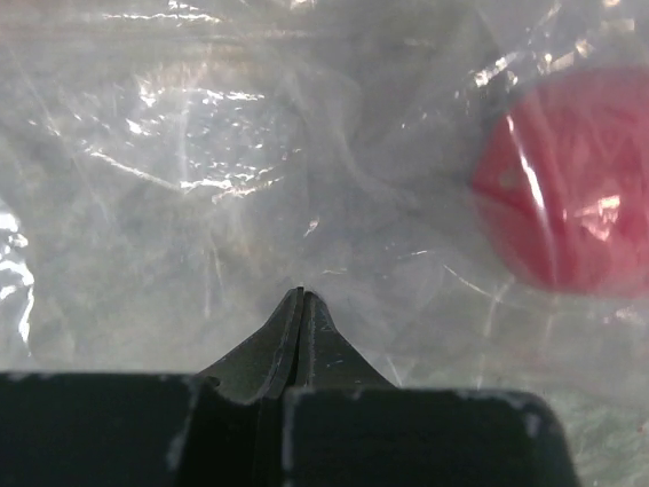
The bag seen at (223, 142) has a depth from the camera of 0.177 metres.
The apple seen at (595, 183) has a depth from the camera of 0.147 metres.
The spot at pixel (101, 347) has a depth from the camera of 0.210 metres.
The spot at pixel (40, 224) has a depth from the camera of 0.187 metres.
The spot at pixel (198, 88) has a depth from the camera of 0.170 metres.
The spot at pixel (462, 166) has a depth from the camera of 0.183 metres.
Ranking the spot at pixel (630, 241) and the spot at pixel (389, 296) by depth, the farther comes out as the spot at pixel (389, 296).
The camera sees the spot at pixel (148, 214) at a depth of 0.187 metres.
